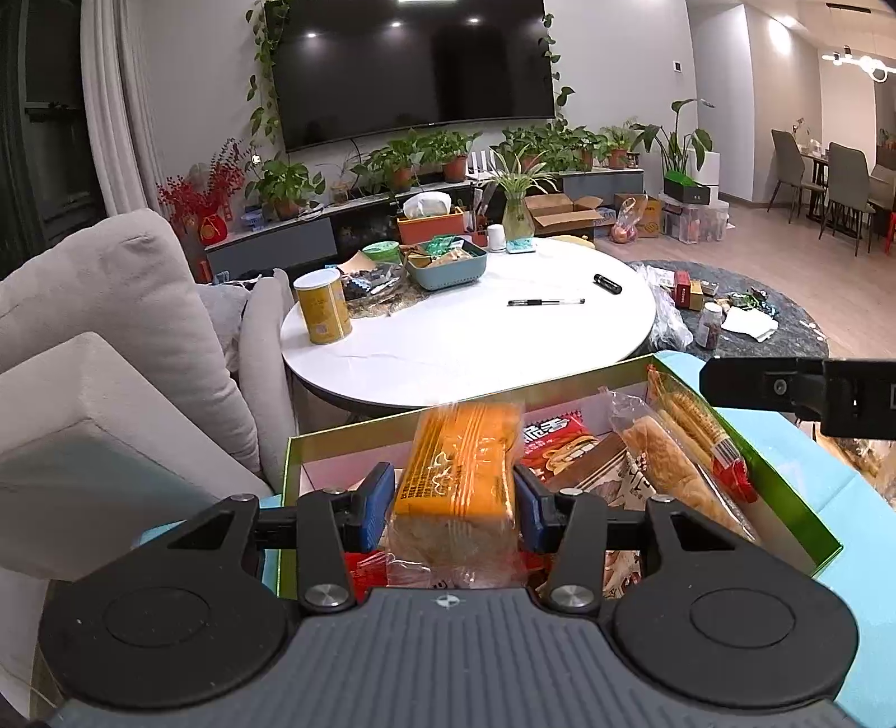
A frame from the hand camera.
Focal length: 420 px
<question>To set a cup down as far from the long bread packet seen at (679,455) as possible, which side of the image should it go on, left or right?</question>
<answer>Left</answer>
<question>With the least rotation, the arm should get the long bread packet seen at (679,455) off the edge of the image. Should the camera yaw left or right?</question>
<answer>Left</answer>
